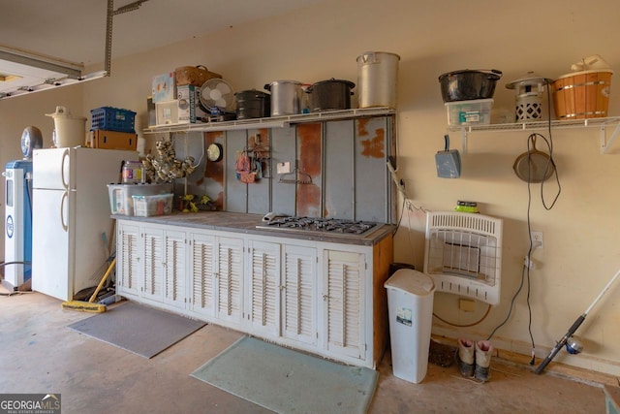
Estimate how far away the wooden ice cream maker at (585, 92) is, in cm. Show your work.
Opposite edges: (552, 94), (610, 94)
Actual size ≈ 33.9 cm
Size in pixels = 610 − 552 = 58 px
Focal length ≈ 320 px
Depth = focal length × actual size / size in pixels = 320 × 33.9 / 58 = 187.0 cm
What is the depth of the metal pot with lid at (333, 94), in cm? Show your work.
Opposite edges: (305, 91), (354, 87)
Actual size ≈ 38.9 cm
Size in pixels = √((354 − 305)² + (91 − 87)²) = 49 px
Depth = focal length × actual size / size in pixels = 320 × 38.9 / 49 = 254.0 cm
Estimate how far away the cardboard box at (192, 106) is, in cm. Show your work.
Opposite edges: (191, 84), (191, 123)
Actual size ≈ 38.3 cm
Size in pixels = 123 − 84 = 39 px
Depth = focal length × actual size / size in pixels = 320 × 38.3 / 39 = 314.3 cm
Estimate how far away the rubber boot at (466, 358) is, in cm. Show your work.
Opposite edges: (466, 339), (466, 377)
Actual size ≈ 25.7 cm
Size in pixels = 377 − 339 = 38 px
Depth = focal length × actual size / size in pixels = 320 × 25.7 / 38 = 216.4 cm
